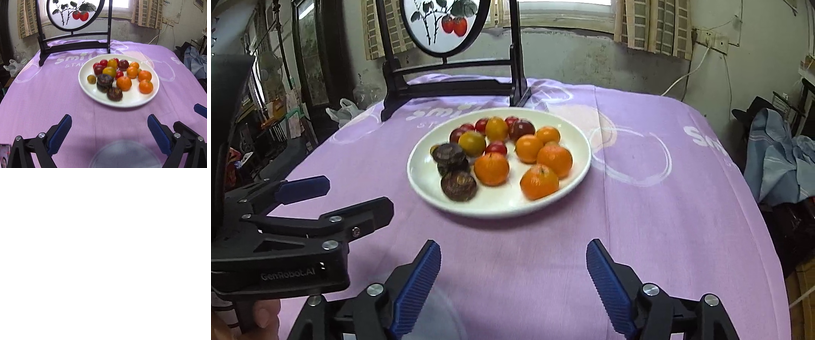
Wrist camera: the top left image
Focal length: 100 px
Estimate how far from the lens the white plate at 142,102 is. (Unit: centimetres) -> Approximately 20.3 cm.
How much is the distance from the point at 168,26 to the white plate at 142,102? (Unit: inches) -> Approximately 47.4 in.
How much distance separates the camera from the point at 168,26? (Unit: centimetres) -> Approximately 81.4 cm.
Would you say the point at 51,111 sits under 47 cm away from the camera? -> Yes.
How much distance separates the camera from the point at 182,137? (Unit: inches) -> Approximately 2.0 in.
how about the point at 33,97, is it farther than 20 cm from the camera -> Yes.
